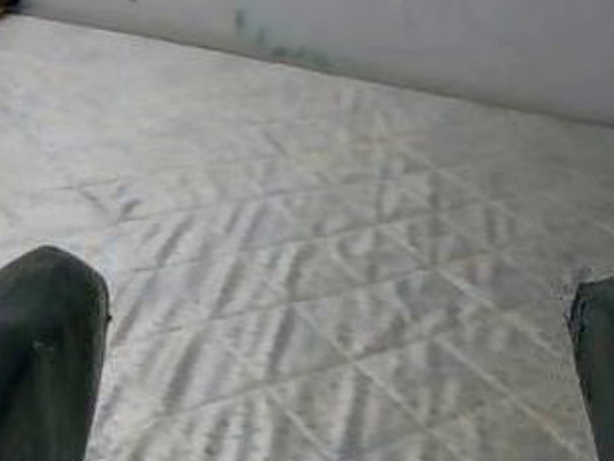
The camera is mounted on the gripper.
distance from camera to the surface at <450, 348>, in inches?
30.3 in
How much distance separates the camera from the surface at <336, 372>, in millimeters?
712 mm
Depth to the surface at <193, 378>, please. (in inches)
26.7 in
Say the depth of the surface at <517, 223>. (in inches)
39.3 in
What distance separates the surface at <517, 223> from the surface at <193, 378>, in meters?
0.494 m
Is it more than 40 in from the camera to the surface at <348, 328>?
no
